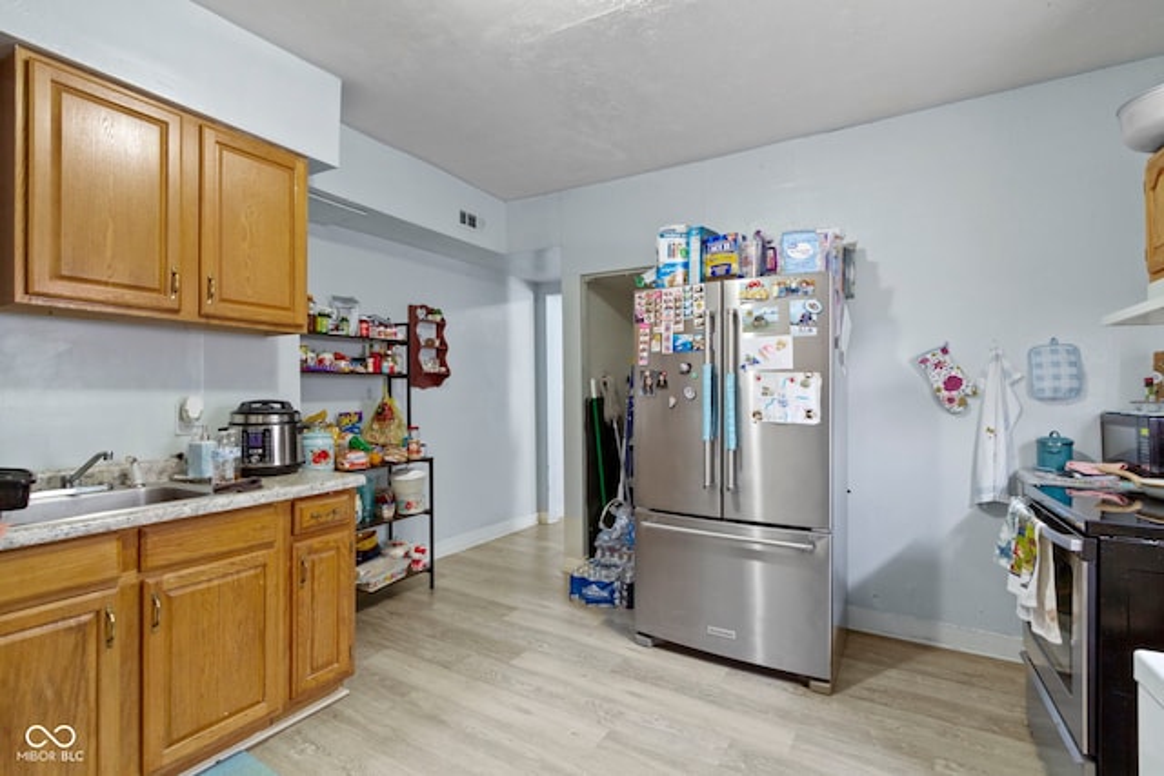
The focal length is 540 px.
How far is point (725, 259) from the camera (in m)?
2.654
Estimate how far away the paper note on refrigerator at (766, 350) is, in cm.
244.3
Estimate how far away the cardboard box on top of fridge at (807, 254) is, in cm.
244.7
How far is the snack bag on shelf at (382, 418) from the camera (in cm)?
346.5
